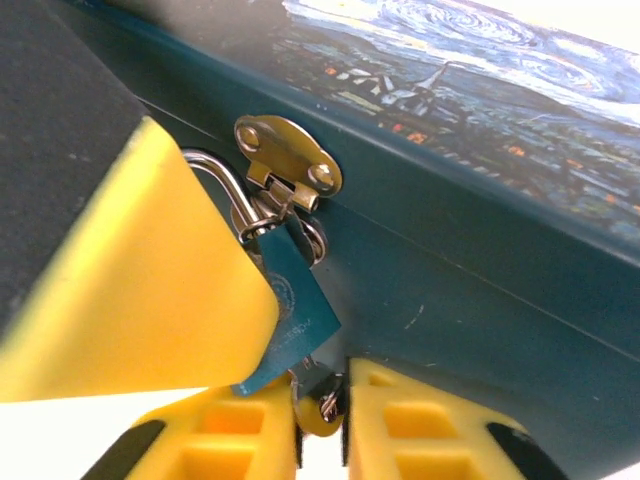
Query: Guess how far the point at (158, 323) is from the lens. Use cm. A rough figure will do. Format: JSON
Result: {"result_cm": 5}
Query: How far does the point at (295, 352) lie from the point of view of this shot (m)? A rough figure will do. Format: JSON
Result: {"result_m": 0.08}
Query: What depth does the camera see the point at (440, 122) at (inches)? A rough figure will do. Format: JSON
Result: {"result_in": 3}
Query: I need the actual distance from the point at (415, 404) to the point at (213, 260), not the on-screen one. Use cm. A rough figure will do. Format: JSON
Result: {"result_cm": 5}
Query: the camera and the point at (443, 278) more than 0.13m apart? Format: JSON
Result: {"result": false}
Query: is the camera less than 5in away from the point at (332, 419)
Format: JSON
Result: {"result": true}
